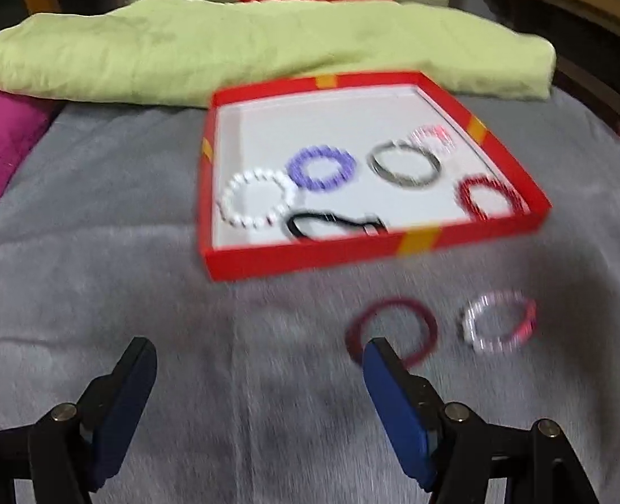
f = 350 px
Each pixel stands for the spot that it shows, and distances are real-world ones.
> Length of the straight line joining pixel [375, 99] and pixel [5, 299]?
About 44.3 cm.
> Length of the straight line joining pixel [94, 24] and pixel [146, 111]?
About 17.3 cm.
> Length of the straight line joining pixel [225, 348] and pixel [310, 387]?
About 5.4 cm.
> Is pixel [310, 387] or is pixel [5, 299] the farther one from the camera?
Pixel [5, 299].
